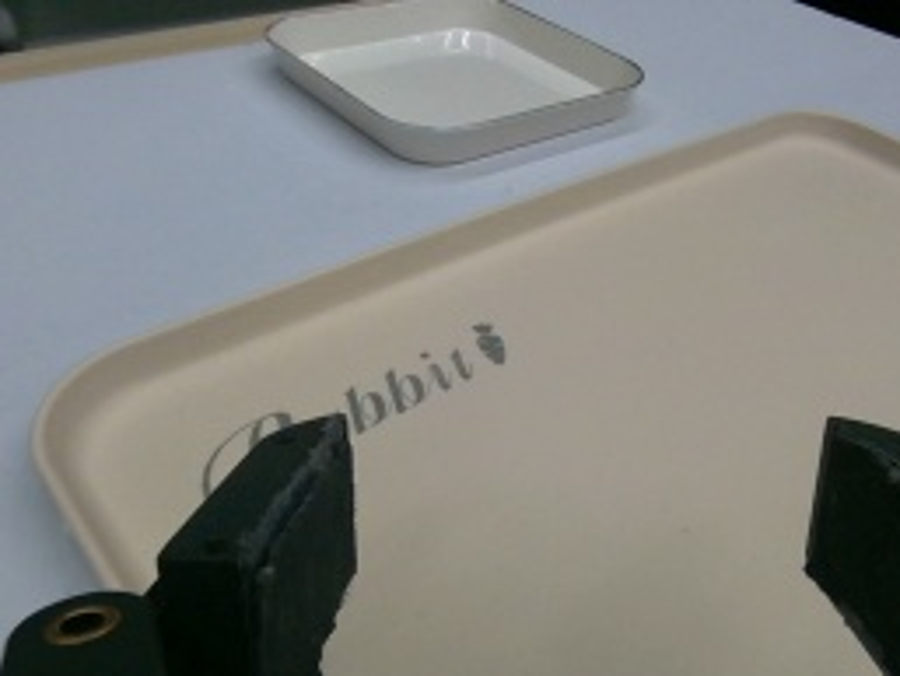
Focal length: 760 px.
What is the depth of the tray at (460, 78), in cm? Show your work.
True size ~ 17.6 cm
Opposite edges: (295, 82), (639, 82)
Size in pixels = 639 - 295 = 344 px
Distance = focal length * true size / size in pixels = 760 * 17.6 / 344 = 38.9 cm
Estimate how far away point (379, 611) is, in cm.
17.9
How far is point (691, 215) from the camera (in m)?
0.325
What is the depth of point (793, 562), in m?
0.199
